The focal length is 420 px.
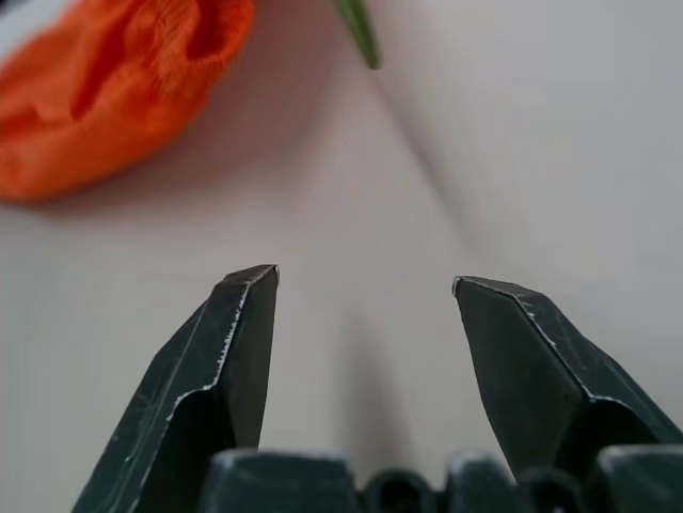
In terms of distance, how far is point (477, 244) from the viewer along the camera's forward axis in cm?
14.4

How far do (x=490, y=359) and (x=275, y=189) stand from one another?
0.13 meters

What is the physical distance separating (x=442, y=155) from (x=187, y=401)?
15.0 cm

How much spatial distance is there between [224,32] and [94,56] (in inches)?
2.69

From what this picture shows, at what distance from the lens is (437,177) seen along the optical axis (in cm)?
17.1

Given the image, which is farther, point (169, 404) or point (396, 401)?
point (396, 401)

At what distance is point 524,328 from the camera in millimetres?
69

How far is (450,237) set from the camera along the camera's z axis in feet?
0.49

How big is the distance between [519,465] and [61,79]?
0.824ft

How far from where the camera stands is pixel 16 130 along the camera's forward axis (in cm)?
22.4

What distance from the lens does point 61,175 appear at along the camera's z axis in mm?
213

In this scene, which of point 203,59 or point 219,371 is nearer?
point 219,371

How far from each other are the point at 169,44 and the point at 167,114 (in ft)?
0.10

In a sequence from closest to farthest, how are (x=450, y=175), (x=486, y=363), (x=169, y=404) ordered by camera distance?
(x=169, y=404) < (x=486, y=363) < (x=450, y=175)

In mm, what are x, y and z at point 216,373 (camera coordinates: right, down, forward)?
(-16, 17, 59)

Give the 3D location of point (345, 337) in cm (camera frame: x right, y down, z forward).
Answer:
(0.4, 2.7, 13.5)

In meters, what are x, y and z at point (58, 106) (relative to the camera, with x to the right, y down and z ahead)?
(-0.137, -0.072, 0.207)

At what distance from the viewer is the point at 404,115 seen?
0.649ft

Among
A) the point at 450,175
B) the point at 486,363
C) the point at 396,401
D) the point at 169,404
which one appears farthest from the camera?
the point at 450,175

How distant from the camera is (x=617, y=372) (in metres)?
0.06

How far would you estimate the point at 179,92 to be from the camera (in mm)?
189

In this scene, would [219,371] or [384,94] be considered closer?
[219,371]

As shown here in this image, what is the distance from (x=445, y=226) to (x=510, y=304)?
0.272 ft
